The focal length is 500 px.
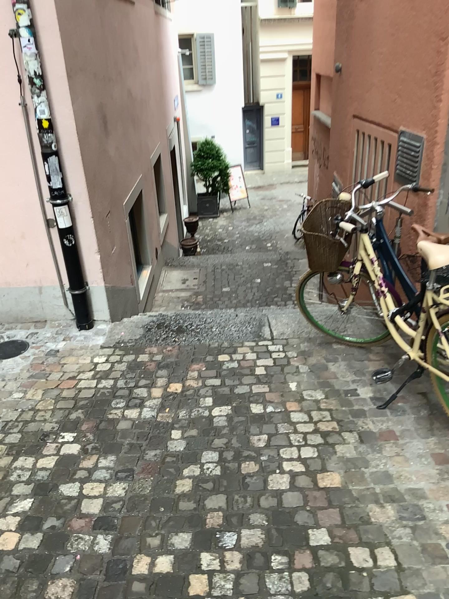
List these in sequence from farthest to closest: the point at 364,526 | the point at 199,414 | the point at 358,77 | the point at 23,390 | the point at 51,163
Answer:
the point at 358,77
the point at 51,163
the point at 23,390
the point at 199,414
the point at 364,526

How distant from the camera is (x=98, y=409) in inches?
112

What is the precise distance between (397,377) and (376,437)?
1.63ft

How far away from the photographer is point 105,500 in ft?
7.14

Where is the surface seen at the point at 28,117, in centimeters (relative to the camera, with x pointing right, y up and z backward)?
(-126, 113, -321)

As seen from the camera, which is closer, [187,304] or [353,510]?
[353,510]

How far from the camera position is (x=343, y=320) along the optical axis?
12.1 ft

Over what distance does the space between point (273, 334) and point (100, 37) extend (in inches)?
103

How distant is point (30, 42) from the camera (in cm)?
303

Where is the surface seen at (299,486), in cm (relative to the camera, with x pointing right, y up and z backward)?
(33, -85, -219)

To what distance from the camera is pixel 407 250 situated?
3336 mm

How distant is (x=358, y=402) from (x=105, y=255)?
235 centimetres

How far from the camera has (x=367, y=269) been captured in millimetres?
2828

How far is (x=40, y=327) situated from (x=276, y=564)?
107 inches

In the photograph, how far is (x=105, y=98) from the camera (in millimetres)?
3943

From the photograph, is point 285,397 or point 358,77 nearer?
point 285,397

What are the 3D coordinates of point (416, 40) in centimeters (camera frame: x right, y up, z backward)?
(120, 158, -311)

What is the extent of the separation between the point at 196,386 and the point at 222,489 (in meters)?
0.93

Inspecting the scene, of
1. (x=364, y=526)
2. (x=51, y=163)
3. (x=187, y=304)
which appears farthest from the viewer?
(x=187, y=304)

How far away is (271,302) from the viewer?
4.62 meters

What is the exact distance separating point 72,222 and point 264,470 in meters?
2.21

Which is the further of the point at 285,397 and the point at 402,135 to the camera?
the point at 402,135

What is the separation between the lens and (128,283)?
15.5 ft
